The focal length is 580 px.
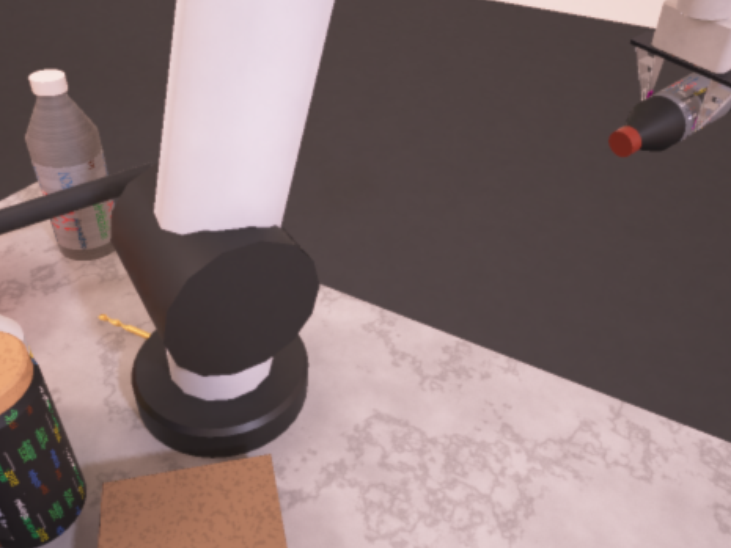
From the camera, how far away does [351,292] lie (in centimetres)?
166.6

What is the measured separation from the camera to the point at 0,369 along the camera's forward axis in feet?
0.99

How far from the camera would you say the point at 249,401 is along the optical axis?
0.44m

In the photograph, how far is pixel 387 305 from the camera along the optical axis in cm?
163.8

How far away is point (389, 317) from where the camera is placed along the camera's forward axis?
574mm

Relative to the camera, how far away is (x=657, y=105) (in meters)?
0.62

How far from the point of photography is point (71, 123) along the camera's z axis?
0.52 m

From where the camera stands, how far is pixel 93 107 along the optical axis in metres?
2.47

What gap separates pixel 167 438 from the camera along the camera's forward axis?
1.401ft

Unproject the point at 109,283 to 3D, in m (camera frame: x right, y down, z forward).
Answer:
(-0.263, 0.010, 0.576)

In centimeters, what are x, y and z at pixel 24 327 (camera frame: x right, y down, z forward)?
(-31.8, 5.0, 51.9)

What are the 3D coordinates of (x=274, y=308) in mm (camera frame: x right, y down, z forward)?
(-61, 23, 379)
